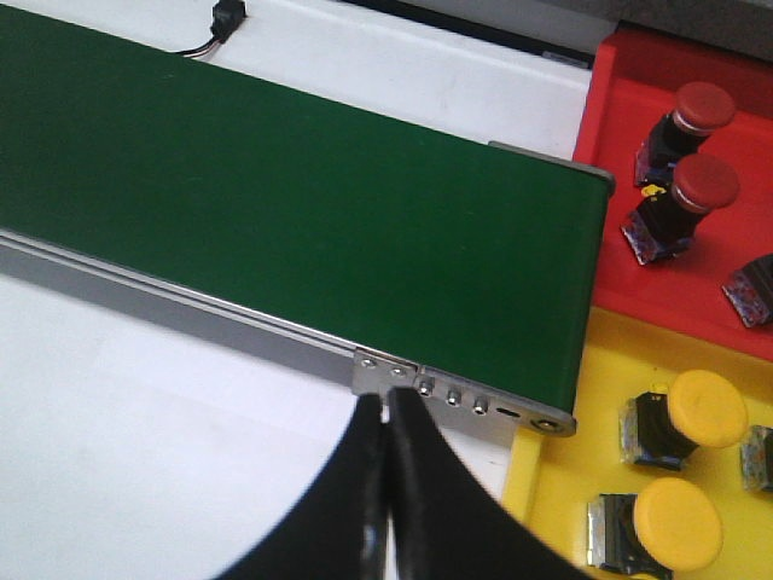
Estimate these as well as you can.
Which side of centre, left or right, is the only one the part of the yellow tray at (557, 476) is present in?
right

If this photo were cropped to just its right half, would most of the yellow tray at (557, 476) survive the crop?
yes

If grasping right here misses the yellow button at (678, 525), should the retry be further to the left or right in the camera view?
right

